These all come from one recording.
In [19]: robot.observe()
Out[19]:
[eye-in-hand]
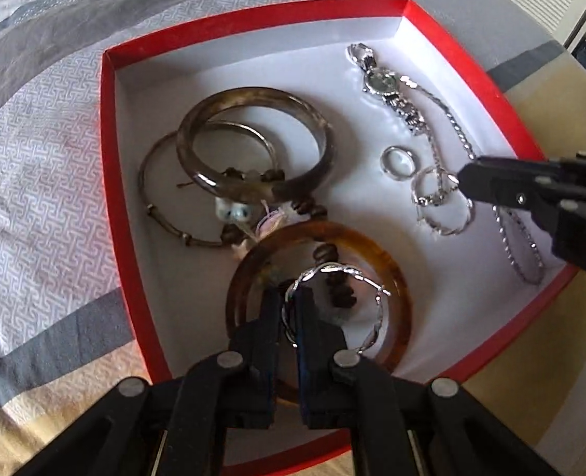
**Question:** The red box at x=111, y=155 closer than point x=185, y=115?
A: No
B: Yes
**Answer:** B

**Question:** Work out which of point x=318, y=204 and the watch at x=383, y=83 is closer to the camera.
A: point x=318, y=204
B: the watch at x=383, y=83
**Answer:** A

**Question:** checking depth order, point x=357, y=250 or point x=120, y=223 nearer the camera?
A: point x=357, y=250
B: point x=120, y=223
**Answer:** B

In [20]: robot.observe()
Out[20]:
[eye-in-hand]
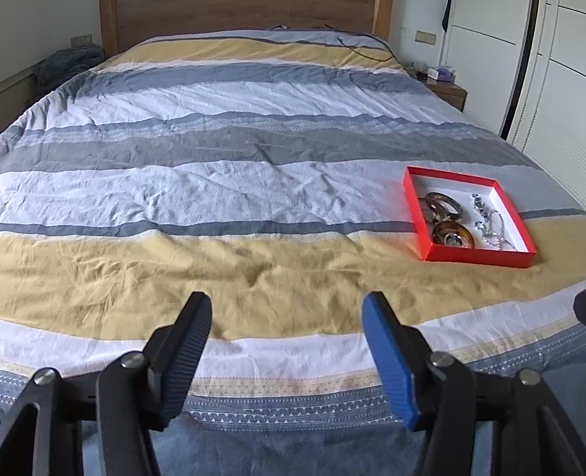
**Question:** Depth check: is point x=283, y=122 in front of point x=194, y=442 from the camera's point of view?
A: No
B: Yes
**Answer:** A

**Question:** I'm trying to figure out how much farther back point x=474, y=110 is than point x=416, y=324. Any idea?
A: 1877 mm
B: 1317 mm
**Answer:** B

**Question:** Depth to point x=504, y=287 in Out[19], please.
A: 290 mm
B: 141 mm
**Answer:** B

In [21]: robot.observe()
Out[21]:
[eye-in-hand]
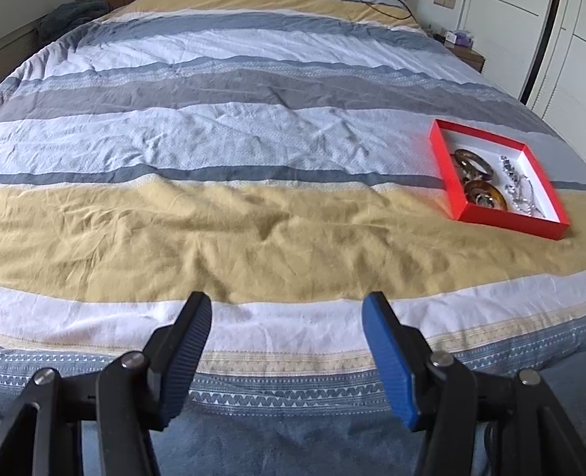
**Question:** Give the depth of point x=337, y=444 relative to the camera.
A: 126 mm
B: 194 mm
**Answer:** B

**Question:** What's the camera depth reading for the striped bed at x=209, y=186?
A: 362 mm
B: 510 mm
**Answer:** A

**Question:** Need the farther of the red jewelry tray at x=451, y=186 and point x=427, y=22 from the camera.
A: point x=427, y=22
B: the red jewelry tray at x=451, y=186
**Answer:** A

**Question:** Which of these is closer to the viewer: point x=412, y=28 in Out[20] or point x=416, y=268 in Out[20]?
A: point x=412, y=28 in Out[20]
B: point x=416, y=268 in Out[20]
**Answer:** B

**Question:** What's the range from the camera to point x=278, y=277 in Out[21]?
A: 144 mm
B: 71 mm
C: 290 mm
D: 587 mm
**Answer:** C

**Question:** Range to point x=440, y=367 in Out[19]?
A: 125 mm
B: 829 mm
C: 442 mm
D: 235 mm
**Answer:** A

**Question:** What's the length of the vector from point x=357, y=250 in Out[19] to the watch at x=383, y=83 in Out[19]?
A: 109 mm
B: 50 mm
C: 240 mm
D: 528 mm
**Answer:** A

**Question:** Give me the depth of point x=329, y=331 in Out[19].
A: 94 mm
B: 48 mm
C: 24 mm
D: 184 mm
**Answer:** A

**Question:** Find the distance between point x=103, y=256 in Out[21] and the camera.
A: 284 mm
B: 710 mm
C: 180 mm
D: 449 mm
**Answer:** A

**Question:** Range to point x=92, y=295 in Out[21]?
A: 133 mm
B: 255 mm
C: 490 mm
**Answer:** B

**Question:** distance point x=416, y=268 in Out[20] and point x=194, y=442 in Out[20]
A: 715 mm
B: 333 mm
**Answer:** B

